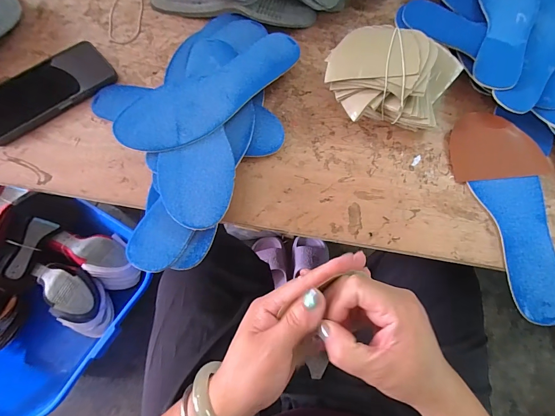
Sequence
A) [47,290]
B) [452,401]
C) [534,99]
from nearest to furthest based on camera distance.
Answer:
[452,401]
[534,99]
[47,290]

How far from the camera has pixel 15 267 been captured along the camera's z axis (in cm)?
93.3

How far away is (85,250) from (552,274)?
3.416 feet

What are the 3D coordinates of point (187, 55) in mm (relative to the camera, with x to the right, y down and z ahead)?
(-111, -193, 425)

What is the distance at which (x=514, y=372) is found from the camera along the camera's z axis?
90.1 centimetres

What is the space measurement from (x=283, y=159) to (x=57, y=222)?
2.878 ft

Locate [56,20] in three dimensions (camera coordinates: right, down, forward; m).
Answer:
(-0.313, -0.269, 0.504)

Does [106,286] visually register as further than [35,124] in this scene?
Yes

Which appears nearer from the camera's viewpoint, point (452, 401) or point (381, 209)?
point (452, 401)

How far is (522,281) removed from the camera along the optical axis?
1.077 ft

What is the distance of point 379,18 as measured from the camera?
0.49m

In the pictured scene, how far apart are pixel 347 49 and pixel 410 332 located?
0.32 m

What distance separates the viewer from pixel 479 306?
1.625 feet

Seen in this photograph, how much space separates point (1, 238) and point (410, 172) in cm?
105.7

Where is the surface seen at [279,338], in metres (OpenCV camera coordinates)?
(0.002, 0.097, 0.241)

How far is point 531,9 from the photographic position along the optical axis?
407 mm

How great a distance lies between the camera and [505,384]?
2.919 ft

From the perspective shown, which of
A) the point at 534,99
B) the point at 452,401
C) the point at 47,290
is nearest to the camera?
the point at 452,401

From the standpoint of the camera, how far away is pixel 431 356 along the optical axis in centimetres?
22.5

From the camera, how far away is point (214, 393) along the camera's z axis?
26.1cm

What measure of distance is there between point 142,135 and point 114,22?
244mm

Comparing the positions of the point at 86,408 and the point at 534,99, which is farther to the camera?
the point at 86,408

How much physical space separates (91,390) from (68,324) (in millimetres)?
200
